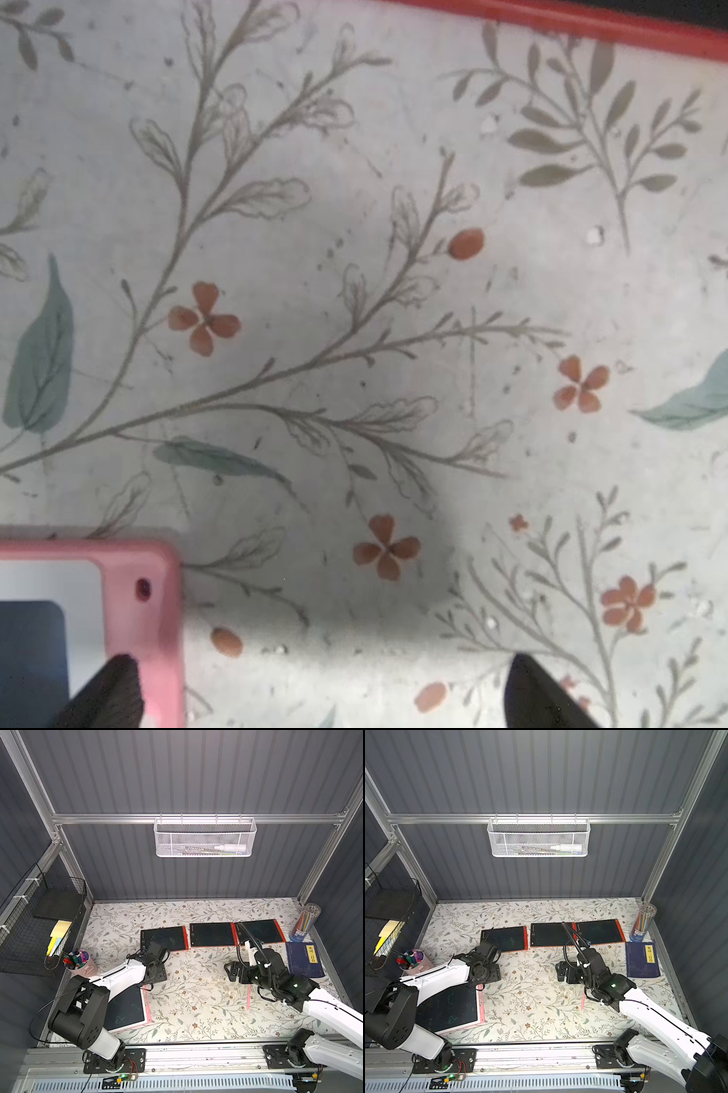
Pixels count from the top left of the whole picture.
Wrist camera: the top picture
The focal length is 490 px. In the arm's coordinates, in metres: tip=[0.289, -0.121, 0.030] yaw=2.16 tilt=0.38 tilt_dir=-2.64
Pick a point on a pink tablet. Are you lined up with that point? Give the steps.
Pink tablet: at (161, 623)
Where the gripper would land: (316, 633)
Error right in the image ≈ -0.034 m
Error up in the image ≈ 0.005 m
Image right, in the arm's axes = (cos(yaw), sin(yaw)) = (cos(2.16), sin(2.16)) = (-0.556, 0.831)
Image up, in the arm's axes = (-sin(yaw), cos(yaw)) = (-0.831, -0.556)
Move = error right * image right + error up * image up = -0.034 * (-0.556, 0.831) + 0.005 * (-0.831, -0.556) = (0.015, -0.031) m
Target = tip + move = (0.289, -0.121) + (0.015, -0.031) = (0.304, -0.152) m
Length of the move = sqrt(0.015^2 + (-0.031)^2) = 0.034 m
Lined up (within 0.02 m)? 0.034 >= 0.02, so no
